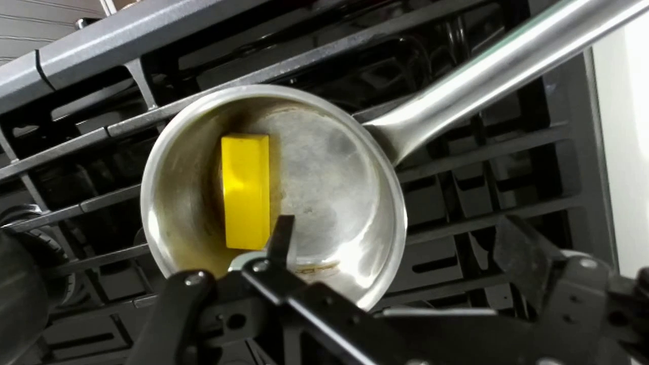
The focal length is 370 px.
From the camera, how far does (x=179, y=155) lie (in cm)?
22.9

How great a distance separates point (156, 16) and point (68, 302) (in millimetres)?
331

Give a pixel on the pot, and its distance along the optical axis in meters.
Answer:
[325, 177], 0.282 meters

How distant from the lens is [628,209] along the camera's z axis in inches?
11.47

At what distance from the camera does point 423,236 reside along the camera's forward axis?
282 millimetres

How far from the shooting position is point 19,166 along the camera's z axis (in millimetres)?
327

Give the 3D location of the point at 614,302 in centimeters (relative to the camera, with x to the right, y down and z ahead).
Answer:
(8.7, 3.6, 11.3)

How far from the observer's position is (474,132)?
29.3cm

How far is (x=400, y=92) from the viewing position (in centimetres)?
30.3

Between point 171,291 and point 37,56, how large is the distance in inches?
11.83

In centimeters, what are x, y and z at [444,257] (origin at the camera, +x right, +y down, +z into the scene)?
(10.6, 6.6, 33.5)

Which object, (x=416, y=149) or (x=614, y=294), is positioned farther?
(x=416, y=149)

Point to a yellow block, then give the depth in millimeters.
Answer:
(246, 193), 262 millimeters

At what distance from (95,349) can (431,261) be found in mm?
393

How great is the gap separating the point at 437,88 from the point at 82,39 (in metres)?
0.270

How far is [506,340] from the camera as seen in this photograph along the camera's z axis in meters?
0.086

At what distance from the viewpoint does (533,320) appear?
1.106ft

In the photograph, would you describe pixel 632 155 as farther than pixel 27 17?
No
